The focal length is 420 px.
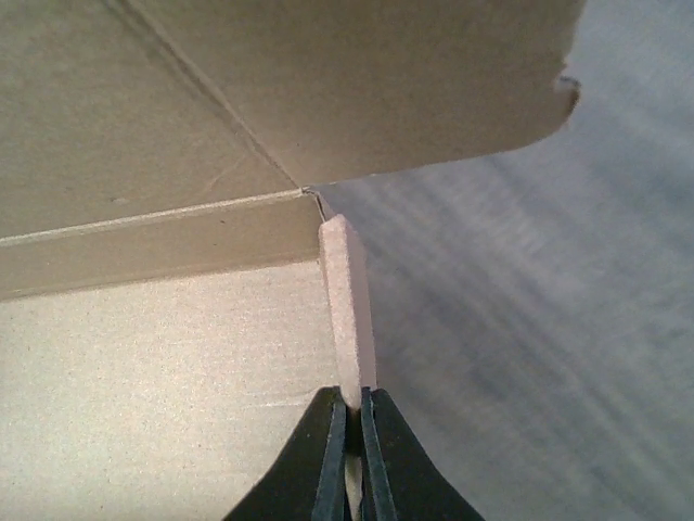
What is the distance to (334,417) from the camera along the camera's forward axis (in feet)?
0.260

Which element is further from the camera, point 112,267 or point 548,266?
point 548,266

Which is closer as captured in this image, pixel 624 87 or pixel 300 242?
pixel 300 242

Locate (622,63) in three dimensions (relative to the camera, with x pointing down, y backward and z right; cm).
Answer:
(-13.8, -29.3, 19.5)

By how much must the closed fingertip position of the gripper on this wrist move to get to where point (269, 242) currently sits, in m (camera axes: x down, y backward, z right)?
(-0.039, -0.022, -0.022)

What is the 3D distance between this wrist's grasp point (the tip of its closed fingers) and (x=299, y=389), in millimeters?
38

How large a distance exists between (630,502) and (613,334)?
0.080m

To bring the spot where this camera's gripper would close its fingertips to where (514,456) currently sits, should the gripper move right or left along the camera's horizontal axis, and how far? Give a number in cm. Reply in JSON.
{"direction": "right", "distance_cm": 8.2}

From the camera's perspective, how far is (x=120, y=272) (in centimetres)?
13.2

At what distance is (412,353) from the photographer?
0.735ft

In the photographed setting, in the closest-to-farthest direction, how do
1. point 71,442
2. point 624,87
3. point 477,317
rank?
point 71,442 < point 477,317 < point 624,87

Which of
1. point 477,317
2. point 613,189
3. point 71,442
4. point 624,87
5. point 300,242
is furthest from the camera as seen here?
point 624,87

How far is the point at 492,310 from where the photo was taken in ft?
0.761

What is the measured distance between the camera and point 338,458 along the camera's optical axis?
0.220 feet

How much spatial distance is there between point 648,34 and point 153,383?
0.384 metres

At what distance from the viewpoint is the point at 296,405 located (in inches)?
5.09

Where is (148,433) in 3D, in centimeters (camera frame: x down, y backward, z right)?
(5.6, -13.5, -6.4)

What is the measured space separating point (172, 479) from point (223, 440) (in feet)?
0.071

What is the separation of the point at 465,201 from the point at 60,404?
0.725 feet

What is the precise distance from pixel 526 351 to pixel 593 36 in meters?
0.238

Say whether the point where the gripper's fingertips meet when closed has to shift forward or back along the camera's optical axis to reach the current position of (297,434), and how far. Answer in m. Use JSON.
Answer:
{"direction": "back", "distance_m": 0.024}

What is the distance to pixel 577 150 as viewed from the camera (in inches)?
10.55

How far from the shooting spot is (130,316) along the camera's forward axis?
14.0 centimetres

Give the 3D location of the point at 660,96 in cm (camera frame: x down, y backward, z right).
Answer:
(-11.1, -28.3, 21.3)

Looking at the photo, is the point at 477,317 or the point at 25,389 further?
the point at 477,317

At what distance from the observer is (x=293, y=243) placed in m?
0.119

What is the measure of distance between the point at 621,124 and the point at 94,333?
31.9 cm
